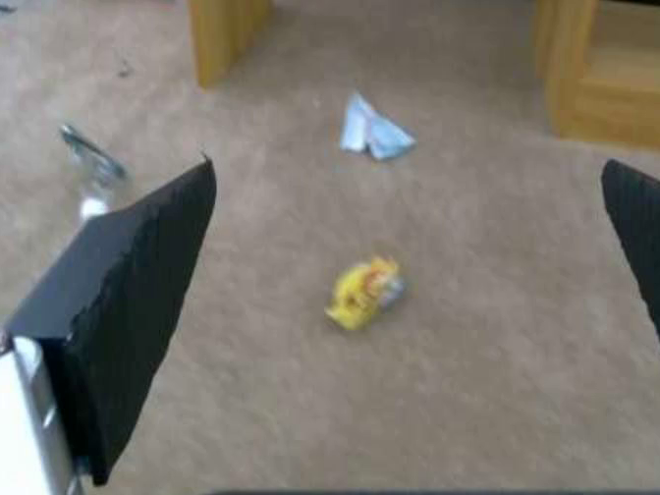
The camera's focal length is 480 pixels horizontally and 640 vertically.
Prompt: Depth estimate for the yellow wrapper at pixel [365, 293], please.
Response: Maybe 56.9 cm.

